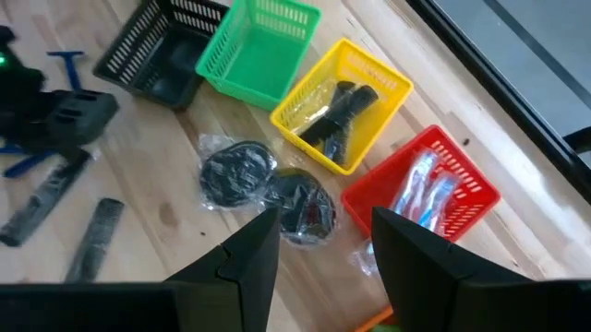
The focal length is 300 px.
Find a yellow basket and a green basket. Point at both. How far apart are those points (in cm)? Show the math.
Yellow basket: at (347, 64), depth ≈ 40.3 cm
Green basket: at (251, 59), depth ≈ 43.0 cm
Difference across the image ≈ 13.5 cm
Depth difference = 43.0 - 40.3 = 2.7 cm
Distance = √(difference across the image² + depth difference²) = √(13.5² + 2.7²) = 13.8 cm
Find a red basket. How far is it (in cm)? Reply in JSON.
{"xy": [372, 192], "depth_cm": 37.6}
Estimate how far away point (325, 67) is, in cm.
38.8
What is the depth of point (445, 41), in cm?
46.1
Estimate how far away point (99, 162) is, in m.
0.369
